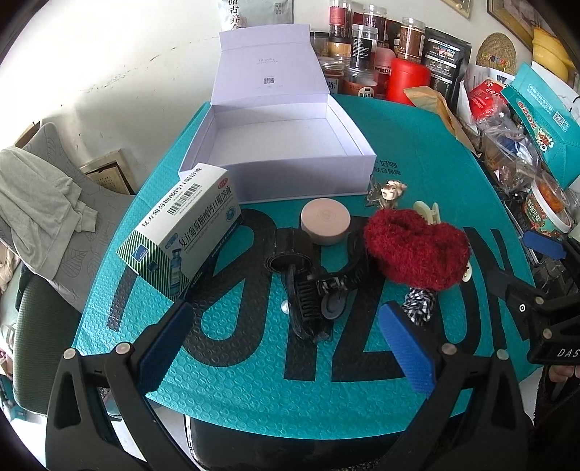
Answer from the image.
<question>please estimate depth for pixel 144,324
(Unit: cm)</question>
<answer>17.8 centimeters</answer>
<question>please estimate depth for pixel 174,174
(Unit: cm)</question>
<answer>31.9 centimeters</answer>
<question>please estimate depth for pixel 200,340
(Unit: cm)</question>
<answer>17.1 centimeters</answer>
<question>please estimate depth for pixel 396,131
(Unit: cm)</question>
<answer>37.7 centimeters</answer>
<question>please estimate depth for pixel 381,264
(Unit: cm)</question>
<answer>18.2 centimeters</answer>
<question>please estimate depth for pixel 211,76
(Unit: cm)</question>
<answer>51.0 centimeters</answer>
